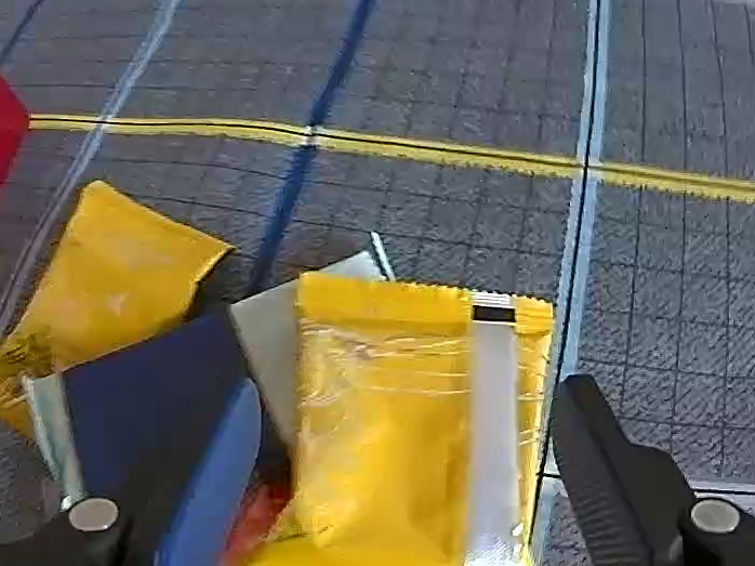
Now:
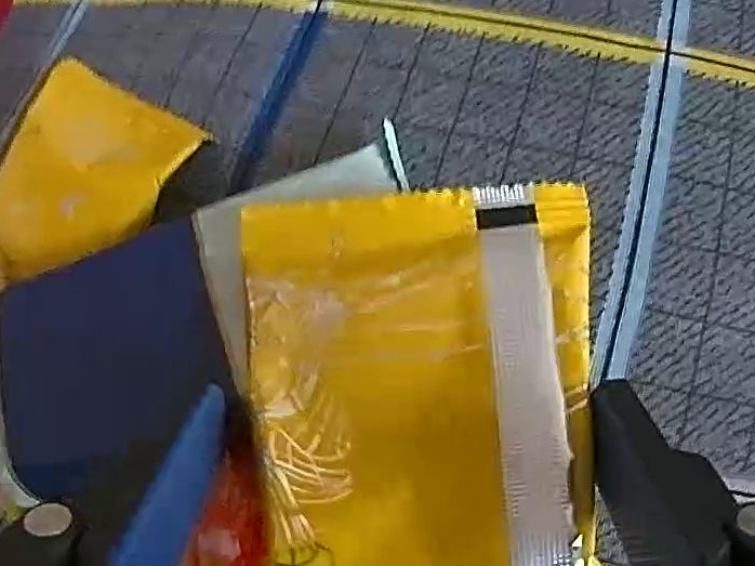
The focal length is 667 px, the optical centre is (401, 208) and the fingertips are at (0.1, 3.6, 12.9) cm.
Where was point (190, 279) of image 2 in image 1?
[233, 356]
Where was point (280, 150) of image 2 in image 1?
[288, 258]
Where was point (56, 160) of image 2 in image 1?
[99, 265]
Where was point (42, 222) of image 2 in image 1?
[91, 315]
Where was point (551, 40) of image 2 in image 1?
[495, 163]
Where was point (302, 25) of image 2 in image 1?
[297, 157]
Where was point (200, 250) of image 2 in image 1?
[238, 334]
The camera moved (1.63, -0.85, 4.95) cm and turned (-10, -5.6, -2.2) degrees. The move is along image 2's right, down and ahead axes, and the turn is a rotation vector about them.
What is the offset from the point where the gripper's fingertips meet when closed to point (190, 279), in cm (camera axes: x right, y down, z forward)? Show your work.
Match in image 1: (233, 356)
Lens distortion: small
Corrected for the turn = (233, 356) rotated by (10, 5.6, 2.2) degrees = (301, 230)
Parallax in x = 301 - 190 = 111 px
Pixels from centre = 301 - 401 = -100 px
Depth = (focal length * move right - pixels from centre * move ahead) / parallax = (667 * 1.63 - (-100) * 4.95) / 111 = (1087.21 - (-495)) / 111 = 1582.21 / 111 = 14.3 cm
Right of the camera: about -4.7 cm
Down from the camera: about 1.6 cm
Offset = (right, down, depth) - fingertips = (-4.7, 1.6, 14.3) - (0.1, 3.6, 12.9) = (-4.8, -2.0, 1.4) cm
Between the fingers? no
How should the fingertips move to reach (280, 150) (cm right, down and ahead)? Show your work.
Match in image 1: (288, 258)
Lens distortion: small
Corrected for the turn = (288, 258) rotated by (10, 5.6, 2.2) degrees = (355, 138)
Parallax in x = 355 - 280 = 75 px
Pixels from centre = 355 - 401 = -46 px
Depth = (focal length * move right - pixels from centre * move ahead) / parallax = (667 * 1.63 - (-46) * 4.95) / 75 = (1087.21 - (-227.7)) / 75 = 1314.91 / 75 = 17.5 cm
Right of the camera = (x - centre x) * depth / focal length = (280 - 401) * 17.5 / 667 = -3.2 cm
Down from the camera = (y - centre y) * depth / focal length = (150 - 208) * 17.5 / 667 = -1.5 cm
Offset = (right, down, depth) - fingertips = (-3.2, -1.5, 17.5) - (0.1, 3.6, 12.9) = (-3.3, -5.1, 4.6) cm
Between the fingers? no
